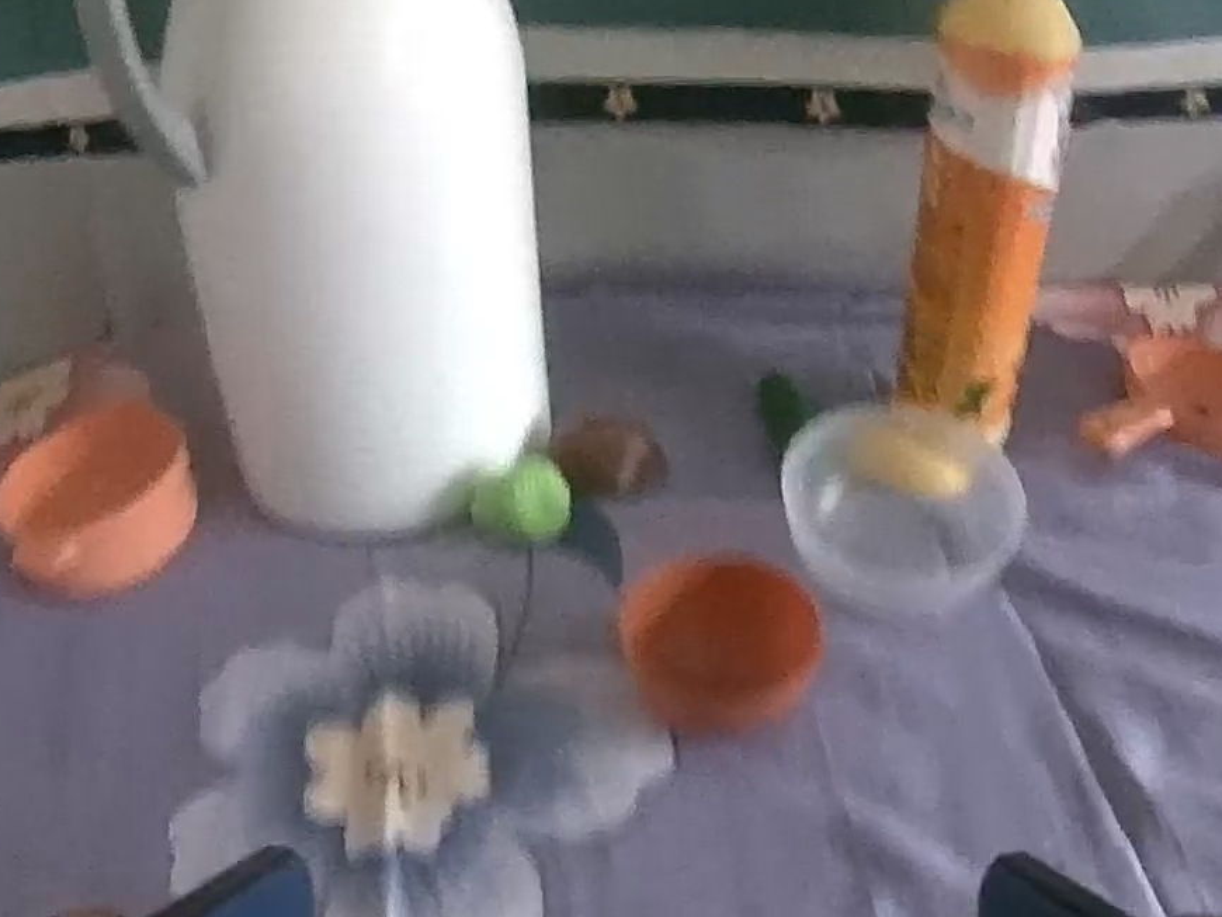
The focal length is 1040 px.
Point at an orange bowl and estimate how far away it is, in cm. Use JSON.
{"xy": [719, 638], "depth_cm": 35.9}
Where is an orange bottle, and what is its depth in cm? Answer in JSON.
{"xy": [1009, 42], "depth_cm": 32.3}
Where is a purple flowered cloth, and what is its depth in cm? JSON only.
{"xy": [1219, 676], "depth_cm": 35.3}
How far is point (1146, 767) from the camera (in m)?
0.326
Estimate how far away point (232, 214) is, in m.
0.335
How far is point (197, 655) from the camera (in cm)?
37.4
